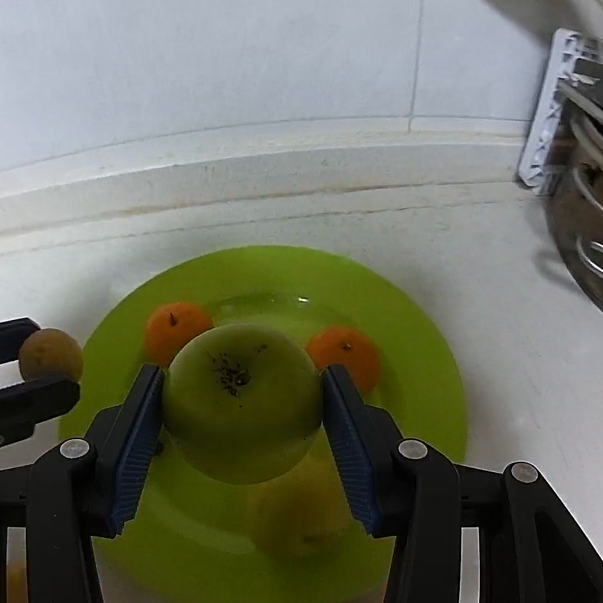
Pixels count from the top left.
**Question:** If this photo were placed immediately to the left of another photo, would the yellow fruit at (48, 350) be closer to the join than to this photo's outer edge?
**Answer:** No.

**Question:** Which way would a fan aimed from the yellow fruit at (48, 350) at the small green fruit at (242, 400) push the air, right or left as seen by the camera?
**Answer:** Right.

**Question:** Would you be wrong to say the green plate at (184, 545) is in neither the centre nor the left of the picture?
**Answer:** Yes.

